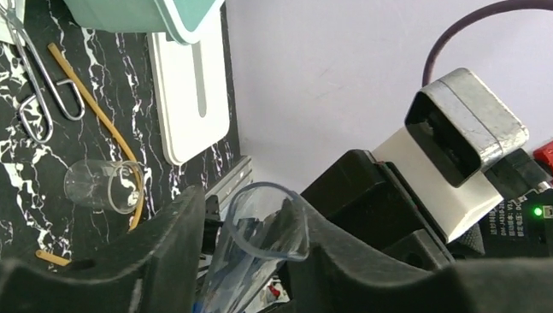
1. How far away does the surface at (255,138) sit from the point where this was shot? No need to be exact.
88 cm
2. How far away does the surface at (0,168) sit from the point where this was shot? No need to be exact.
32 cm
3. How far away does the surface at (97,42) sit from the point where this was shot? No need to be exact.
42 cm
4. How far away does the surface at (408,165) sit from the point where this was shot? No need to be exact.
19 cm
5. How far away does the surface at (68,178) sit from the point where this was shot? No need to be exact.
39 cm
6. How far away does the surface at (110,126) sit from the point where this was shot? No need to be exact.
45 cm
